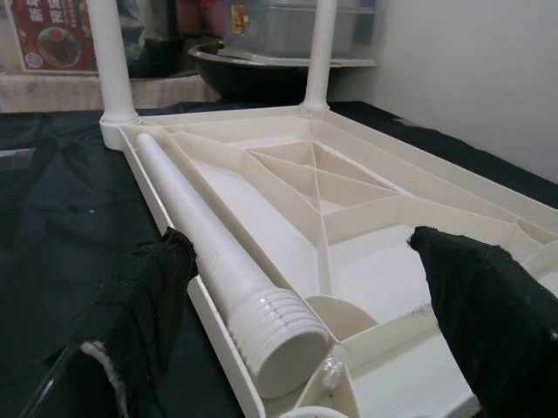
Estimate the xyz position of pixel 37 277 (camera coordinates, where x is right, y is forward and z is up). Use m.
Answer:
(-0.175, 0.253, -0.048)

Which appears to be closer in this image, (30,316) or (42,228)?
(30,316)

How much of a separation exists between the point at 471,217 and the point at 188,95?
0.847 meters

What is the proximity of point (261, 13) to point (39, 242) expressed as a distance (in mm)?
574

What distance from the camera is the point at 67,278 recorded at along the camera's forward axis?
0.254 meters

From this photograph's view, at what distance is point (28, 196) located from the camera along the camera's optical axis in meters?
0.348

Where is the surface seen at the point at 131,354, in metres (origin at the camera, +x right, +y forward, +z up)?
(-0.028, 0.065, -0.026)

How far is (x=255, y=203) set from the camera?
0.356 metres

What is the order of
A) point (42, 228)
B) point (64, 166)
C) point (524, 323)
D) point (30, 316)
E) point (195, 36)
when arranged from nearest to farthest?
1. point (524, 323)
2. point (30, 316)
3. point (42, 228)
4. point (64, 166)
5. point (195, 36)

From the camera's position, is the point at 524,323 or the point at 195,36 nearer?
the point at 524,323

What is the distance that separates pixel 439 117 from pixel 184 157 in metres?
0.495

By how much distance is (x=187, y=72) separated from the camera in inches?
39.17

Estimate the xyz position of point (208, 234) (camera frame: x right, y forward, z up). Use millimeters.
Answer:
(-48, 229, -16)

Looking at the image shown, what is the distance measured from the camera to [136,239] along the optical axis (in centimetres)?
29.8

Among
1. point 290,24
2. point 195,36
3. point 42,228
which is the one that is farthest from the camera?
point 195,36

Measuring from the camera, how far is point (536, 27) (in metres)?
0.500

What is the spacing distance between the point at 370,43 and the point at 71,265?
0.695 metres

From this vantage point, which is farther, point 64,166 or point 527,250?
point 64,166

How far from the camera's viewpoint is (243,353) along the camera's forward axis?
15.2cm

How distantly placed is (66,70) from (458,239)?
3.397 ft

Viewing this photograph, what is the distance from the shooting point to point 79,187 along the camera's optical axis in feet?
1.212

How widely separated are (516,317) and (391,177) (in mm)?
373

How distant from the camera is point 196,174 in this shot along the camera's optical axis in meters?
0.364
